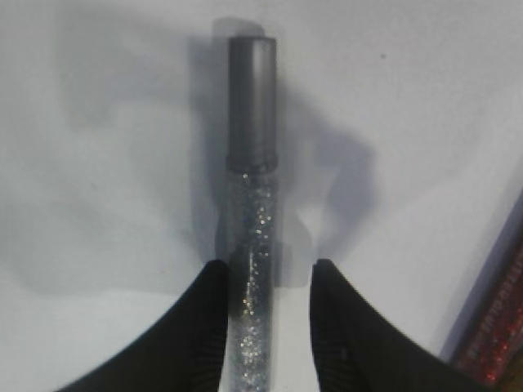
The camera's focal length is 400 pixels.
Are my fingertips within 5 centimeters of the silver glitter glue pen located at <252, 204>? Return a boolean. true
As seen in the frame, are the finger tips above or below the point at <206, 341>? above
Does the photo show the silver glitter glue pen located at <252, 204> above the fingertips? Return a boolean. true
